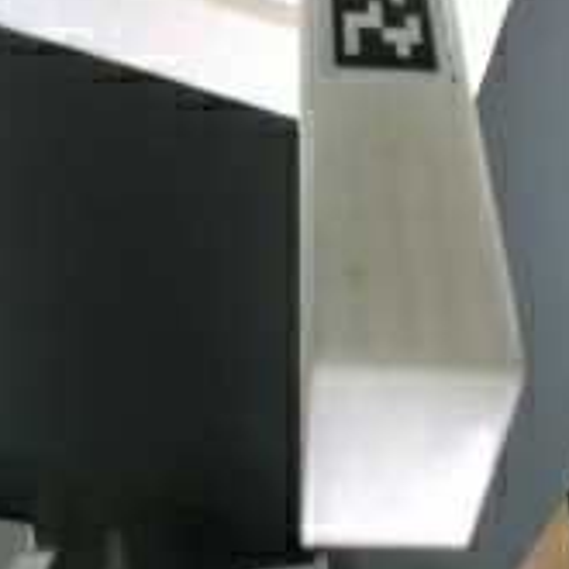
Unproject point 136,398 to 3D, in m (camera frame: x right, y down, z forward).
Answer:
(-0.084, 0.036, 0.315)

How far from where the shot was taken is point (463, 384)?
7.6cm

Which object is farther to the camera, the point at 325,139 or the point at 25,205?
the point at 25,205

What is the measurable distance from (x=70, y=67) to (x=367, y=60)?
155 millimetres

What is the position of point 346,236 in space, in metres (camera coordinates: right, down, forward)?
(0.010, -0.004, 0.084)

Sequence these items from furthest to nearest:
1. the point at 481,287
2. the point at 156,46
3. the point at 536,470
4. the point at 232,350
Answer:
the point at 536,470 → the point at 232,350 → the point at 156,46 → the point at 481,287

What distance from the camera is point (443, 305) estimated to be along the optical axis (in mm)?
79

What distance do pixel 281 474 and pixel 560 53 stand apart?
0.708ft

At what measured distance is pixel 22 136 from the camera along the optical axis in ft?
0.769

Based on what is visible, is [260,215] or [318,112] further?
[260,215]

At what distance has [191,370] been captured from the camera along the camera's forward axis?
0.997 ft

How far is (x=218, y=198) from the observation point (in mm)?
248

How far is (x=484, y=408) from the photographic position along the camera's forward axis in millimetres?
77

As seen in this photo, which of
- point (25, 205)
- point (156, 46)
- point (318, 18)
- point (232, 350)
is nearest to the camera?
point (318, 18)

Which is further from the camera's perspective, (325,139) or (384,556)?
(384,556)

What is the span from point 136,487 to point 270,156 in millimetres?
184

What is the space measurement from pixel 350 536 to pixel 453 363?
0.029m

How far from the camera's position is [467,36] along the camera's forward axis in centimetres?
17.7

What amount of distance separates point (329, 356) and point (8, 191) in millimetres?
216

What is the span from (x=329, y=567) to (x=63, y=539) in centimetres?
19.2

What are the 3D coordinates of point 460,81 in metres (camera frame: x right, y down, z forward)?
(0.032, -0.021, 0.099)

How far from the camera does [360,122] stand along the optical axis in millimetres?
94

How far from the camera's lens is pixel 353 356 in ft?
0.248
